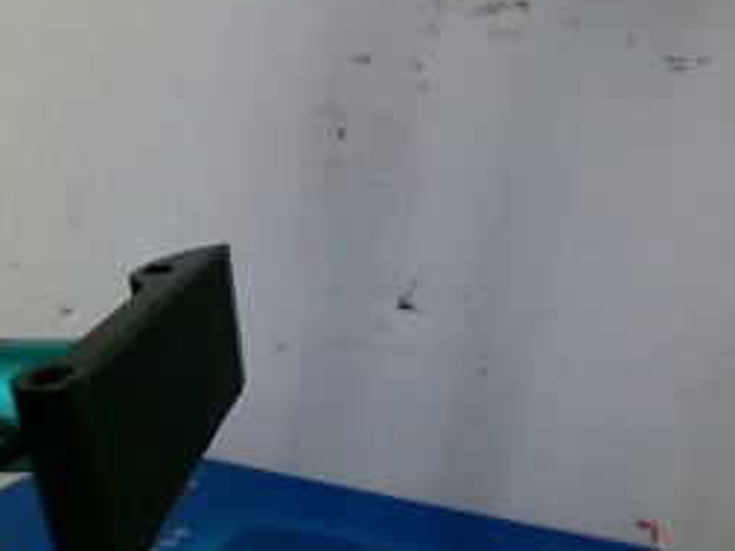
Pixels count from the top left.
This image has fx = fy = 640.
How far is the surface at (672, 476) located from the surface at (681, 499)? 0.010 metres
What's the distance between the surface at (205, 53) and the surface at (605, 488)? 0.248 metres
How far off is the surface at (182, 208) from the surface at (710, 464)? 0.246 metres
Camera-to-surface at (710, 464) range? 0.240 metres
Is the camera closer to the surface at (100, 386) than to the surface at (672, 476)? yes
Depth to the surface at (605, 488), please. 0.251 metres
what depth is the surface at (681, 499) at 0.244 metres
Find the distance between the surface at (182, 208) and the camera. 0.287 metres
